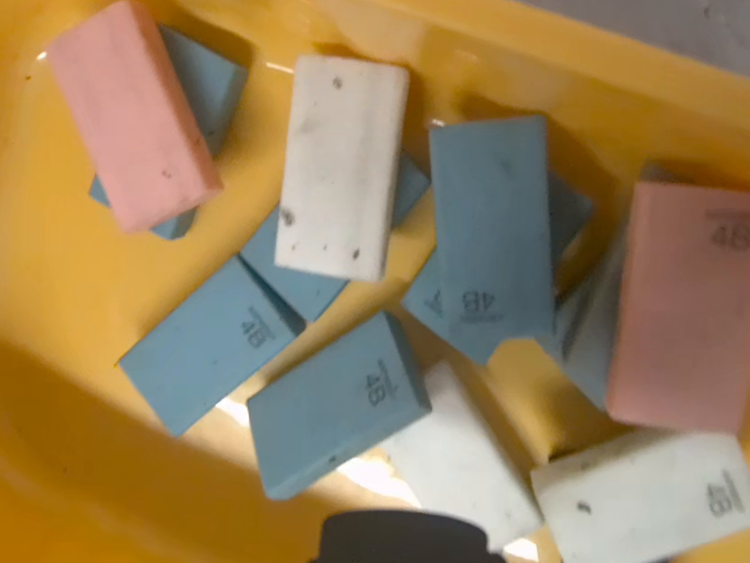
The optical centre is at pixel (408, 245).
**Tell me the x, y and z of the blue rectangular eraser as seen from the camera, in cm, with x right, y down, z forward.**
(-1.6, 3.5, 14.4)

